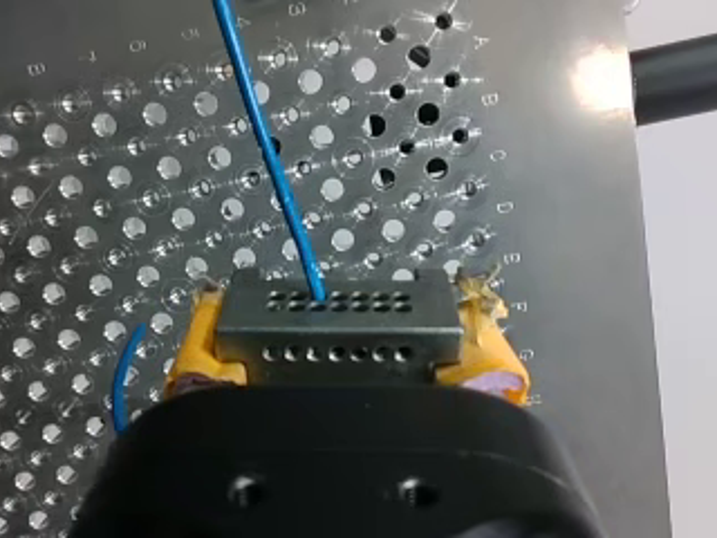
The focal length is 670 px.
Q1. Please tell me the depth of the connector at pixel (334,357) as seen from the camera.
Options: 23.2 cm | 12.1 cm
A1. 12.1 cm

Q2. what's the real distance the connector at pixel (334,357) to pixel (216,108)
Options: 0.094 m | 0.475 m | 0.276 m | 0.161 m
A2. 0.161 m

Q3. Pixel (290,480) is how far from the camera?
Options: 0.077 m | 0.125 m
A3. 0.077 m

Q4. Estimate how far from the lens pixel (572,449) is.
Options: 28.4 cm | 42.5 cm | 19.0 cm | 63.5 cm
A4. 28.4 cm

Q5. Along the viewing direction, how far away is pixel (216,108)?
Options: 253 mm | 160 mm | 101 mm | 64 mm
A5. 253 mm

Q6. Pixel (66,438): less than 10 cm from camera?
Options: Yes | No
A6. No

